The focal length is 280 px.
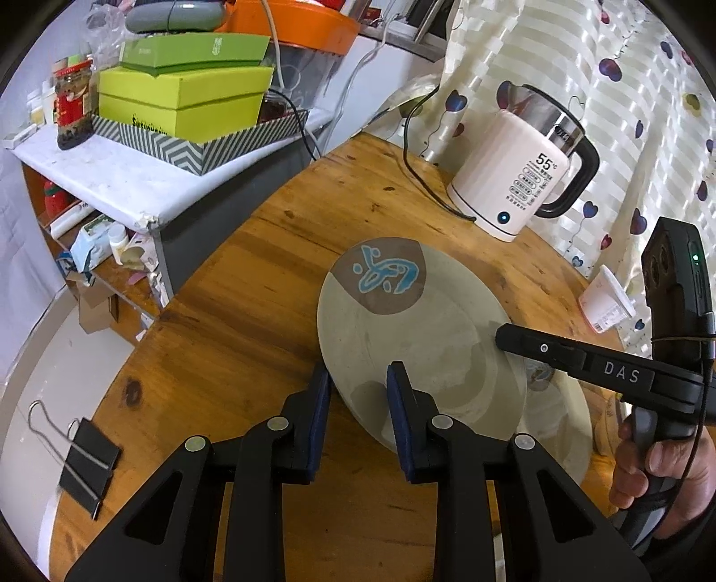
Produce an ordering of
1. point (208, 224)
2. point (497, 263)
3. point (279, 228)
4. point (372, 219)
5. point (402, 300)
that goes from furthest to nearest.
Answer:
1. point (497, 263)
2. point (208, 224)
3. point (372, 219)
4. point (279, 228)
5. point (402, 300)

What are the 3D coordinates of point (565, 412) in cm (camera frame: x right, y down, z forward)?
(18.2, 9.7, 17.2)

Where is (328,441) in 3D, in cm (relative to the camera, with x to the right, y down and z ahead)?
(-1.5, 7.7, 13.6)

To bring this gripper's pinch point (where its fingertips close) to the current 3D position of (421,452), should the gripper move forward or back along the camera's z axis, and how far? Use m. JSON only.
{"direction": "back", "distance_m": 0.062}

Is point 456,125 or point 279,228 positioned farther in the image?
point 456,125

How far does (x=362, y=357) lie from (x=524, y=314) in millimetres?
249

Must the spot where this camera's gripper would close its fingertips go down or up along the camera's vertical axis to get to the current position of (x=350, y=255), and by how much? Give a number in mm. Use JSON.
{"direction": "up", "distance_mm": 61}

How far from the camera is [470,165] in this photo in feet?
1.176

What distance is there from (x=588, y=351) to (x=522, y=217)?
32.8 centimetres

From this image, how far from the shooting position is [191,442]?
0.208 feet

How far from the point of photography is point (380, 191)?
1.044ft

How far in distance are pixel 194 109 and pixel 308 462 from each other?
12.37 inches

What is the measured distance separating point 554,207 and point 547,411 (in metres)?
0.381

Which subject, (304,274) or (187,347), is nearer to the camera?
(187,347)

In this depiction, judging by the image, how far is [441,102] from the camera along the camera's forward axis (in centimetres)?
41.2

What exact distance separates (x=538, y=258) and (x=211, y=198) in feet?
1.728

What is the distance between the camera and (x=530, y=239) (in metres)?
0.464

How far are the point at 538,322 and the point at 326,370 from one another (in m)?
0.294

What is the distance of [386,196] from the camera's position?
0.316 meters

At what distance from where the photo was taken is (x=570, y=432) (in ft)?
0.546

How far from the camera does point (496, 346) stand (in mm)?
174

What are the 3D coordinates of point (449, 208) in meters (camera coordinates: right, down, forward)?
(0.131, -0.128, 0.355)

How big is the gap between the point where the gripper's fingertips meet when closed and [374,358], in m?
0.013

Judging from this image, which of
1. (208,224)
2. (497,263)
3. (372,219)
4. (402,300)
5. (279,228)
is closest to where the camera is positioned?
(402,300)

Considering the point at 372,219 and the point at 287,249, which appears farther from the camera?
the point at 372,219

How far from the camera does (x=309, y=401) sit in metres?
0.093

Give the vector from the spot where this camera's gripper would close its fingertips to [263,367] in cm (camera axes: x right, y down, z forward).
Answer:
(-5.3, 0.3, 1.7)
